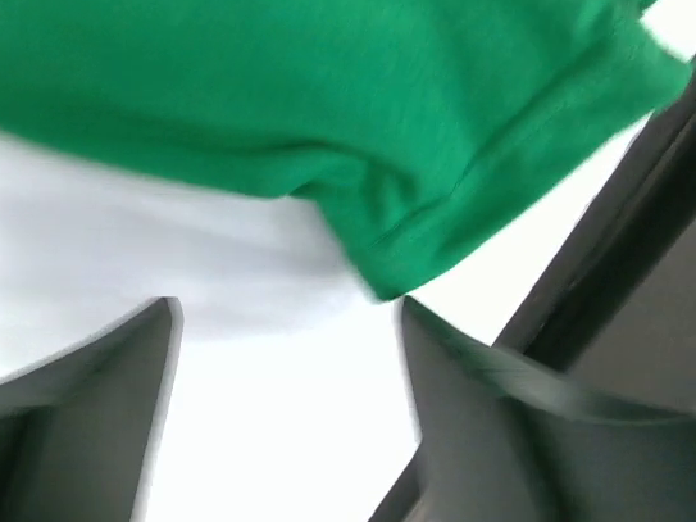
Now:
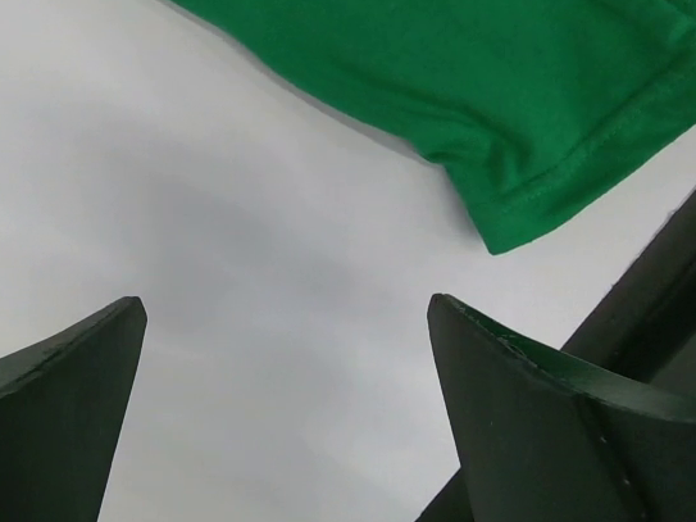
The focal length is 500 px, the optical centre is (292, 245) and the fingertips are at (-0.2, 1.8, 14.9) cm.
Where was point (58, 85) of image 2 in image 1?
out of view
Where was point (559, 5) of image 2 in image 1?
out of view
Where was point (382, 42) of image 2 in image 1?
[178, 76]
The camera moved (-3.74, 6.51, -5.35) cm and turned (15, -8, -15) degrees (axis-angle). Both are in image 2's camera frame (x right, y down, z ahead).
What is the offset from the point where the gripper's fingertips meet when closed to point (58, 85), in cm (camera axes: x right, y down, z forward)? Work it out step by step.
Match in image 1: out of view, so can't triangulate
Depth ≈ 21.7 cm
Right of the camera ≈ -10.3 cm
Down from the camera ≈ -7.0 cm
From the fingertips = (right, down, depth) - fingertips = (-10.3, -7.0, 21.7) - (-0.2, 1.8, 14.9) = (-10.1, -8.8, 6.8) cm
Between the fingers? no
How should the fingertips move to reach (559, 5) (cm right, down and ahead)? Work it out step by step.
Match in image 1: out of view, so can't triangulate
Depth ≈ 17.8 cm
Right of the camera = (x - centre x) * depth / focal length = (559 - 292) * 17.8 / 500 = 9.5 cm
Down from the camera = (y - centre y) * depth / focal length = (5 - 245) * 17.8 / 500 = -8.5 cm
From the fingertips = (right, down, depth) - fingertips = (9.5, -8.5, 17.8) - (-0.2, 1.8, 14.9) = (9.7, -10.3, 2.9) cm
Between the fingers? no
